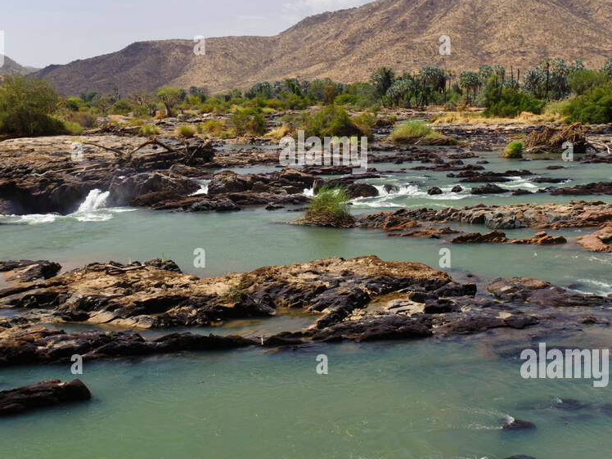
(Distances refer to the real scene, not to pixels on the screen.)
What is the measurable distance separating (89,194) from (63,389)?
19.1 metres

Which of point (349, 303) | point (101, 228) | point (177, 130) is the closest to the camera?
point (349, 303)

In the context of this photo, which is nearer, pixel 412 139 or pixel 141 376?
pixel 141 376

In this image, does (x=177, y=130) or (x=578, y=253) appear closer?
(x=578, y=253)

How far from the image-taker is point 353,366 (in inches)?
387

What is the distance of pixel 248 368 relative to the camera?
9.85m

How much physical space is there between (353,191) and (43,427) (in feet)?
65.2

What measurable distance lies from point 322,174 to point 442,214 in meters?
13.9

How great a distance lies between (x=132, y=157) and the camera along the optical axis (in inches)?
1291

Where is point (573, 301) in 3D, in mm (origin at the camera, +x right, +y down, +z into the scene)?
(5127, 1369, 12110)

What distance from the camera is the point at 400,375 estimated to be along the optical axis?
9.47 meters

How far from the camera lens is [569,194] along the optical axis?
2598 centimetres

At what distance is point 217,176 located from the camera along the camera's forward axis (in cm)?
2871

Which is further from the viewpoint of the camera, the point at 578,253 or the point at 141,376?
the point at 578,253

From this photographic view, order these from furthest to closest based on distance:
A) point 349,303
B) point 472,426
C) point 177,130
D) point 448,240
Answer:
1. point 177,130
2. point 448,240
3. point 349,303
4. point 472,426

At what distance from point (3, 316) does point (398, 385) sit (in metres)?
7.50

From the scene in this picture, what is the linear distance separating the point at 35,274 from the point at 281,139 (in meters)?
40.3

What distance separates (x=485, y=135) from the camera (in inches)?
2285

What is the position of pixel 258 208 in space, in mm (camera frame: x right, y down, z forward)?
(-1896, -868, 25416)

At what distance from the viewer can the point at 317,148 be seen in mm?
45969

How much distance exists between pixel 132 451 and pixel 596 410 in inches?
228

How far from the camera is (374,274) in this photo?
1327 cm

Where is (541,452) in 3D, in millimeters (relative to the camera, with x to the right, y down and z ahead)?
(2668, 2521, 7288)
